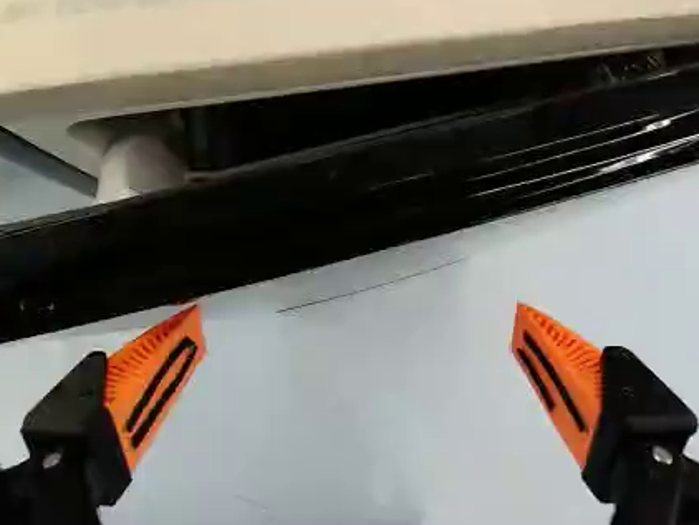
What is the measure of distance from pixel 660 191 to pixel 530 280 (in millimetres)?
416

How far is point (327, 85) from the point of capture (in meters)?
0.16

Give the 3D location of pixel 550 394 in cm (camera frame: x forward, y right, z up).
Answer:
(14.9, 7.4, -4.9)

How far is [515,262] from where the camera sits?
940 millimetres

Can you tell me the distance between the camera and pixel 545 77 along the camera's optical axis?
0.594 ft

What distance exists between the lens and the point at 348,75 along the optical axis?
153 millimetres

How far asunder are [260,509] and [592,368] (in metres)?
0.90

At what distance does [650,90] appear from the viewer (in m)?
0.15

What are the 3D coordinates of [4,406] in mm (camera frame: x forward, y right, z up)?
(847, -720, -299)

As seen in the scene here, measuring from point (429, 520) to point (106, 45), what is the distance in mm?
991

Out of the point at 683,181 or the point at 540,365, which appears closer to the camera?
the point at 540,365

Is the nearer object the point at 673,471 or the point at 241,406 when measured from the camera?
the point at 673,471

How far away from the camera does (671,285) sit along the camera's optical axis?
0.94 meters

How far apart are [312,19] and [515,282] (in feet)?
2.97

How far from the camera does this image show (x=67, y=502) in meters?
0.10

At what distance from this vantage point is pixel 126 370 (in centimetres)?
13.7

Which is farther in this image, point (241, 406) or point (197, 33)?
point (241, 406)

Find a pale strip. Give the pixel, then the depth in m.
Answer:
[358,7], 0.141 m
